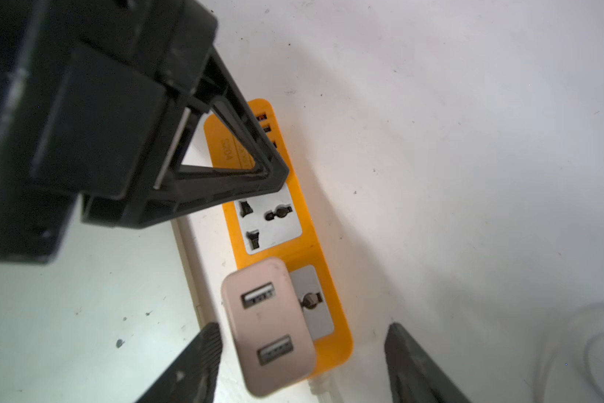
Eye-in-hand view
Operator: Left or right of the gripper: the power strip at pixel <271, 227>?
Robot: Left.
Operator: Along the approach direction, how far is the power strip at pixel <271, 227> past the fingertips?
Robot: 5.5 cm or so.
